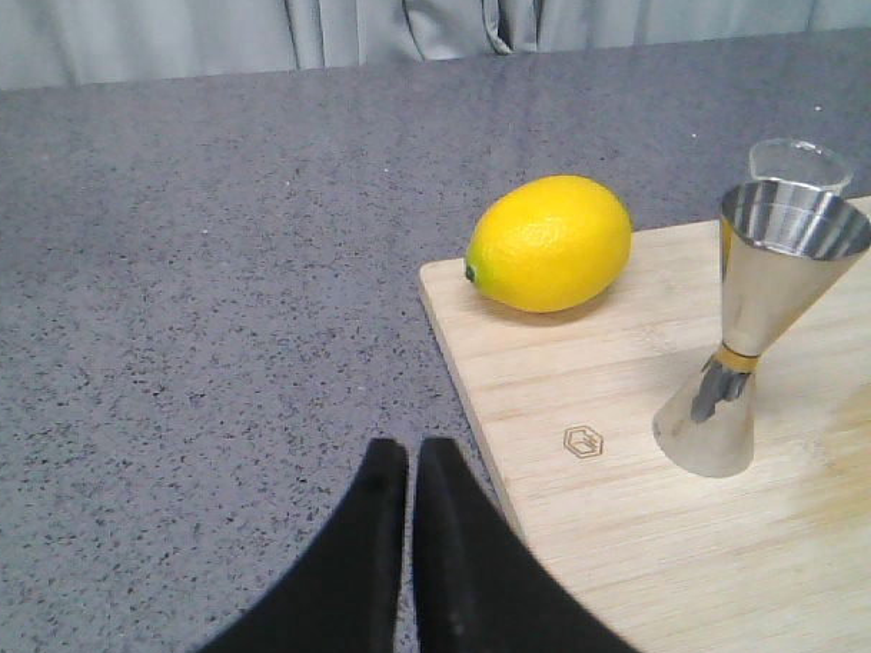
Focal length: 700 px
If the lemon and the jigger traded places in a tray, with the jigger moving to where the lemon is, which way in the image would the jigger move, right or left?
left

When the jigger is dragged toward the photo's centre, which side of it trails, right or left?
right

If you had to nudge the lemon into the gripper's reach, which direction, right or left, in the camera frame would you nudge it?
left

